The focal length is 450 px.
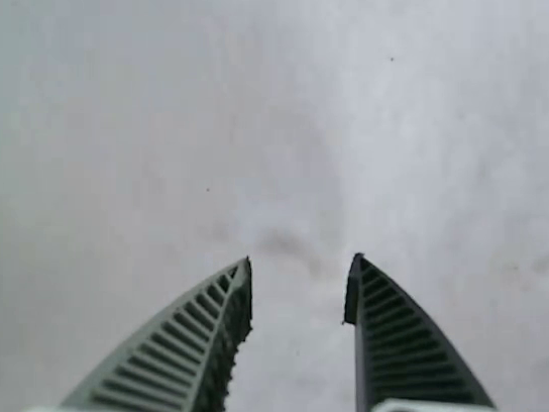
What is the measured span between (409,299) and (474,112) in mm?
61

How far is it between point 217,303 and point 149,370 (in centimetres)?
2.4

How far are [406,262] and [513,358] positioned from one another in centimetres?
4.6

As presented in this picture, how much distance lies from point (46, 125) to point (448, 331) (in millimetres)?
133

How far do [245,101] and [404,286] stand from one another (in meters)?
0.07

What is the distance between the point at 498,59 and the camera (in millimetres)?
129

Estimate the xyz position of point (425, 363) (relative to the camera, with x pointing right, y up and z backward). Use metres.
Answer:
(0.029, -0.030, -0.088)

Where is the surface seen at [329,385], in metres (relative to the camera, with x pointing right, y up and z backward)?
(0.017, -0.055, -0.143)

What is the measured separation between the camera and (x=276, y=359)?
141 mm

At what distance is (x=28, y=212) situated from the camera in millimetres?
133

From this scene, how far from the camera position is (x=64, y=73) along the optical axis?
5.02 inches

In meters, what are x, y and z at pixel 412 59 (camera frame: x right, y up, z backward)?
(0.039, 0.042, -0.129)

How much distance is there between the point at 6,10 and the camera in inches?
4.92

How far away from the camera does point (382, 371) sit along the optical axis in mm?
87

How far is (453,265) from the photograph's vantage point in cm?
13.8

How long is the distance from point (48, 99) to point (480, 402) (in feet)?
0.42

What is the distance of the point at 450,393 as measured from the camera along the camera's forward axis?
8.1 centimetres

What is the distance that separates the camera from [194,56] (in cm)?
12.7
